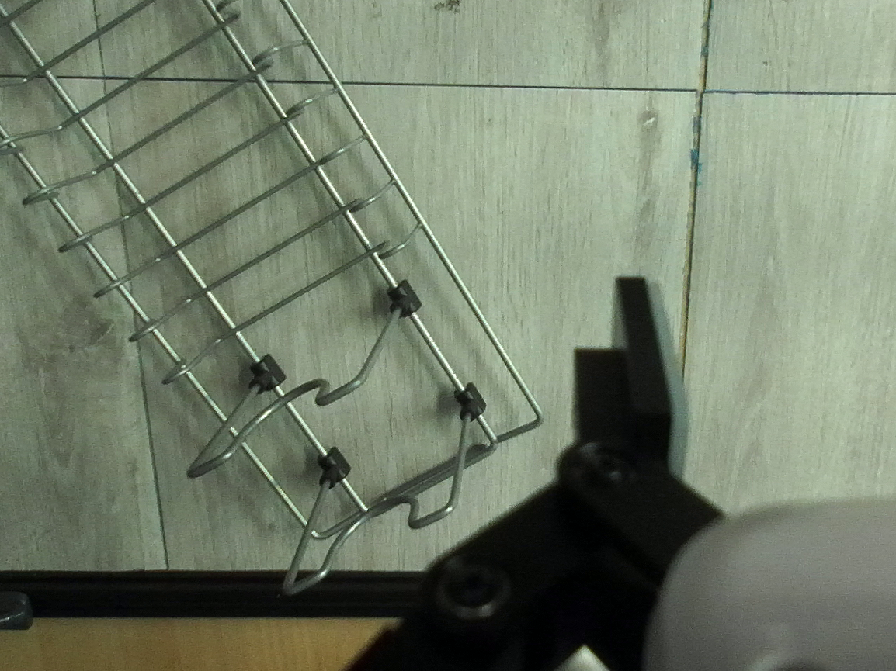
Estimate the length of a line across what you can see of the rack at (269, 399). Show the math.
Actual size ≈ 17.7 cm
Edges: (94, 294), (360, 115)
Apparent size = √((360 − 94)² + (294 − 115)²) = 321 px
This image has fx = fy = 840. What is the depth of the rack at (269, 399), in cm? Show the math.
Distance = focal length × actual size / apparent size = 840 × 17.7 / 321 = 46.3 cm
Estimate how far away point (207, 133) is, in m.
0.437
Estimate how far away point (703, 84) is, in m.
0.443
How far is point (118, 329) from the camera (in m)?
0.468
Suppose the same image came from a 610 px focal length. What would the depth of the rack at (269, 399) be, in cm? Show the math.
Distance = focal length × actual size / apparent size = 610 × 17.7 / 321 = 33.6 cm
